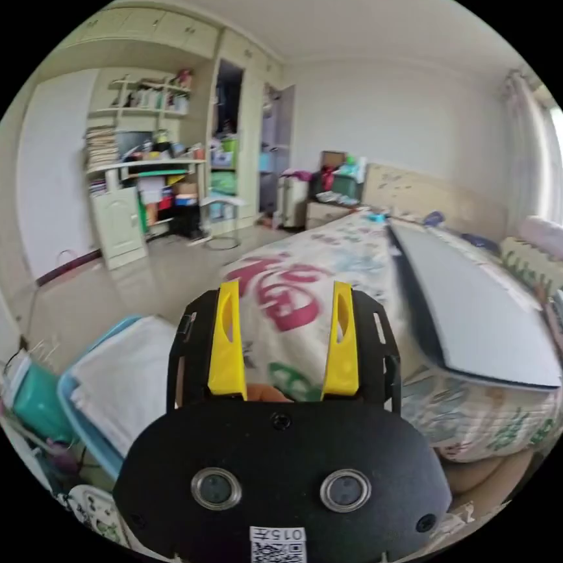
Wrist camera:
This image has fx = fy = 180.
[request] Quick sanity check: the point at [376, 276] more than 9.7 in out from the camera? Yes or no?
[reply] yes
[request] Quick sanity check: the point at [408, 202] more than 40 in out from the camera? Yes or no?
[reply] yes
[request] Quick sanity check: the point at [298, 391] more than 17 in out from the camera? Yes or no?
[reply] no
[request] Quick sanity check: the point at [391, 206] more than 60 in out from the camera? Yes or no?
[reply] yes
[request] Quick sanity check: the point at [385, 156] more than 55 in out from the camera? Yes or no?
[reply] yes
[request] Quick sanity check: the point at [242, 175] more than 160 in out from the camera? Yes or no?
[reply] no
